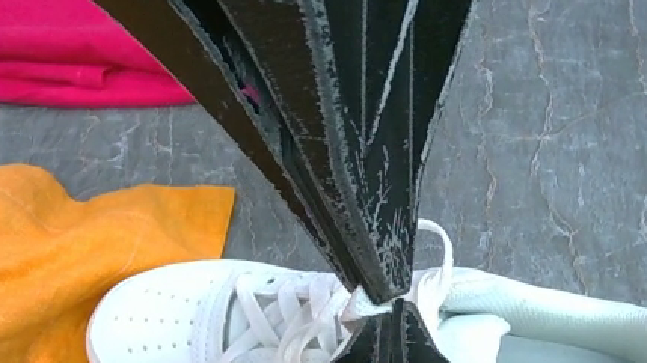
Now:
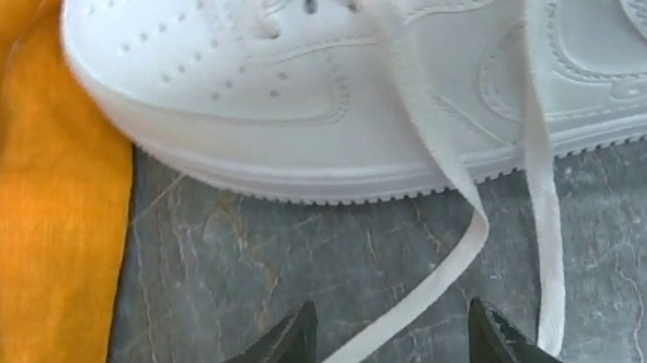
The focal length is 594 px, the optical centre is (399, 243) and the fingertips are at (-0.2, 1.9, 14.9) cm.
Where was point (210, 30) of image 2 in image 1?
[190, 361]
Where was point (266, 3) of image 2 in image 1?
out of view
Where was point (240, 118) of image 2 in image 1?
out of view
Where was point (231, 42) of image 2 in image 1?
out of view
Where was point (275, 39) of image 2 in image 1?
out of view
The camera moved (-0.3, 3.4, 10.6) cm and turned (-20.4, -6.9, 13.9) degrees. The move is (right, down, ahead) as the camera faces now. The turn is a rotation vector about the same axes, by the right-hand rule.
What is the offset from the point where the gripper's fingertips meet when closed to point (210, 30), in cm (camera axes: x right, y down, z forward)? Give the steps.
Same point in image 1: (190, 361)
Lens distortion: small
Without the rotation = (190, 361) rotated by (20.4, 6.9, -13.9) degrees = (278, 185)
Disparity in y = 185 − 30 = 155 px
Pixels from centre = 185 − 243 = -58 px
Depth = (focal length × move down − pixels from centre × move ahead) ÷ disparity = (594 × 3.4 − (-58) × 10.6) ÷ 155 = (2019.6 − (-614.8)) ÷ 155 = 2634.4 ÷ 155 = 17.0 cm
Right of the camera = (x − centre x) × depth ÷ focal length = (210 − 399) × 17.0 ÷ 594 = -5.4 cm
Down from the camera = (y − centre y) × depth ÷ focal length = (30 − 243) × 17.0 ÷ 594 = -6.1 cm
From the fingertips = (right, down, depth) − fingertips = (-5.4, -6.1, 17.0) − (-0.2, 1.9, 14.9) = (-5.2, -8.0, 2.1) cm
If I closed now, would that point be between the fingertips? no
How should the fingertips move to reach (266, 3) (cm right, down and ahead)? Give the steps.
Same point in image 1: out of view, so can't triangulate
Depth ≈ 15.1 cm
Right of the camera = (x − centre x) × depth ÷ focal length = (266 − 399) × 15.1 ÷ 594 = -3.4 cm
Down from the camera = (y − centre y) × depth ÷ focal length = (3 − 243) × 15.1 ÷ 594 = -6.1 cm
From the fingertips = (right, down, depth) − fingertips = (-3.4, -6.1, 15.1) − (-0.2, 1.9, 14.9) = (-3.2, -8.0, 0.2) cm
If I closed now, would that point be between the fingertips? no
